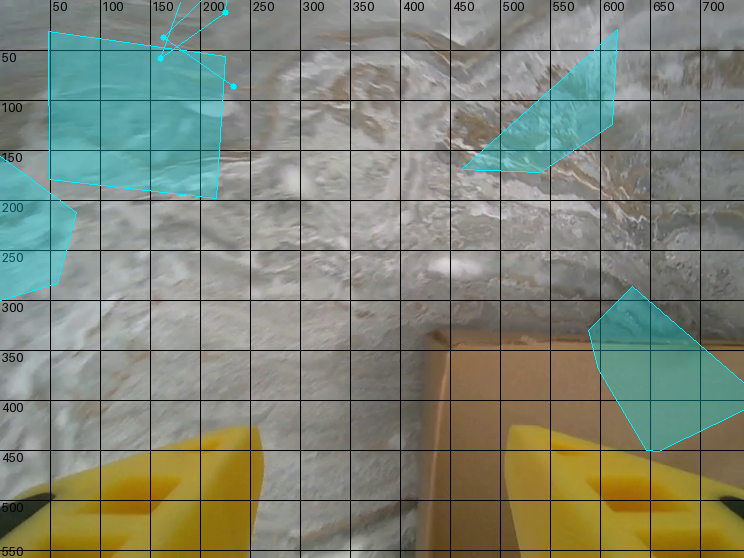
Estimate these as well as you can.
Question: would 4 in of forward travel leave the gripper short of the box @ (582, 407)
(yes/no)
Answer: Yes

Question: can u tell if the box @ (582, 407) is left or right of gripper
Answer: Right

